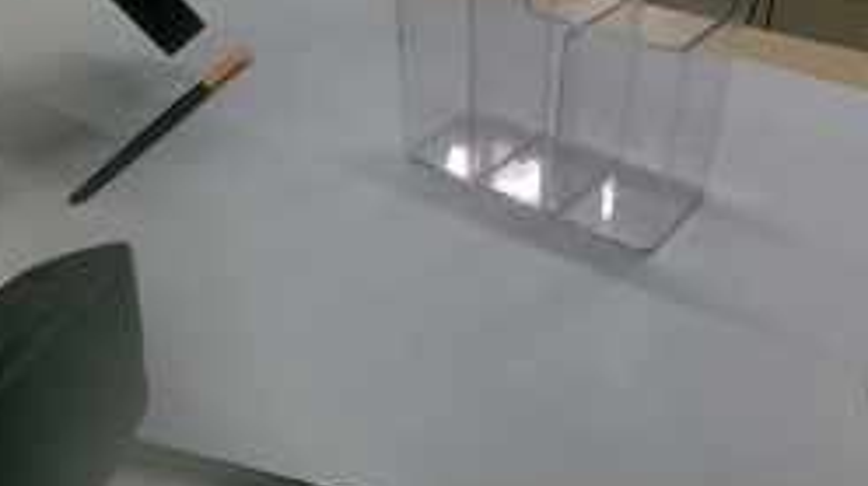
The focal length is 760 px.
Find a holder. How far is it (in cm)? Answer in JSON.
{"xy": [568, 22], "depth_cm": 26.1}
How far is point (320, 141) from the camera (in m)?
0.369
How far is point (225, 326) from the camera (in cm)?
26.7
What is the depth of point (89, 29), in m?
0.498
